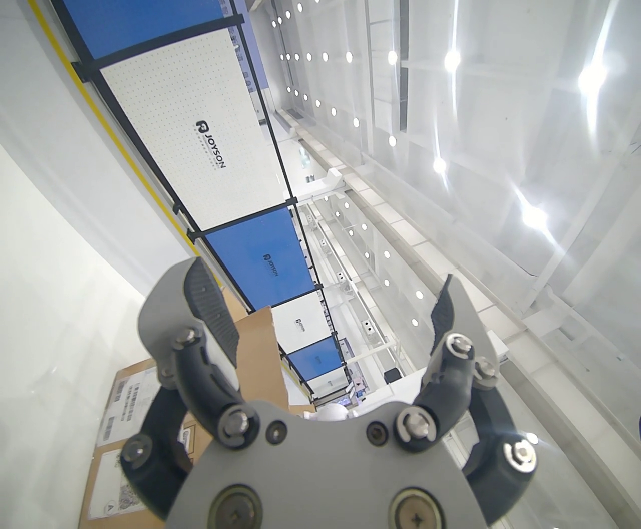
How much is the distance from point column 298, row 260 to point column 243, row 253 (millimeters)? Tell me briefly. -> The distance separating point column 298, row 260 and point column 243, row 253 is roughly 682 millimeters.
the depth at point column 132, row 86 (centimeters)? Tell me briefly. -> Point column 132, row 86 has a depth from the camera of 161.9 centimeters.
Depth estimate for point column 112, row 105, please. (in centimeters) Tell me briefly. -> Looking through the camera, point column 112, row 105 is about 164.4 centimeters away.
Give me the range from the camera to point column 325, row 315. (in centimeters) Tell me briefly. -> The depth of point column 325, row 315 is 387.1 centimeters.
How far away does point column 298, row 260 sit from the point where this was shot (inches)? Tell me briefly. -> Measured from the camera, point column 298, row 260 is 121.0 inches away.
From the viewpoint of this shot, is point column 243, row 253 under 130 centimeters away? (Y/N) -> N
